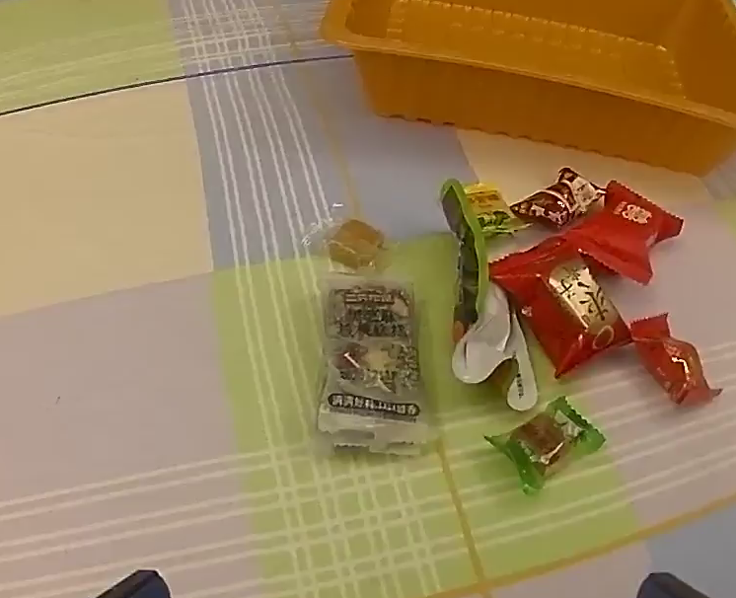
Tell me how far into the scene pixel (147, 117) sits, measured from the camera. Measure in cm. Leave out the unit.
42.4
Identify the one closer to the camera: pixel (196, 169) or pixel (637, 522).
pixel (637, 522)
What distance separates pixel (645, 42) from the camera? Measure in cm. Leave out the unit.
52.5
